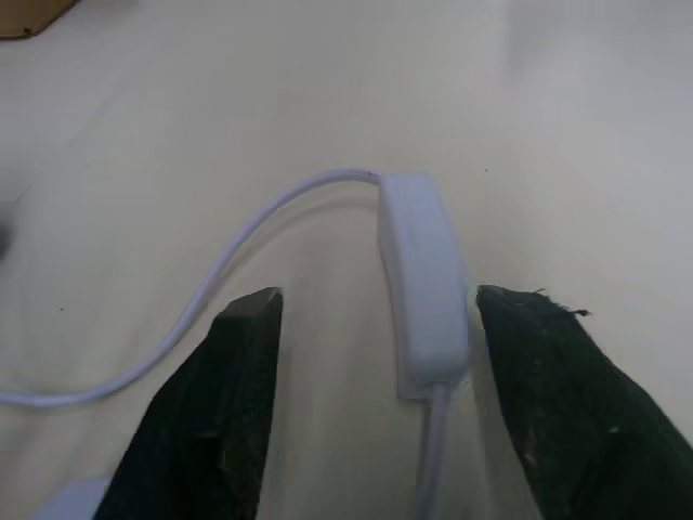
Point to the small white oblong switch, then give the depth in centimeters. x=425, y=284, 9.5 cm
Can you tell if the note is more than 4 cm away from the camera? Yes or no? Not visible.
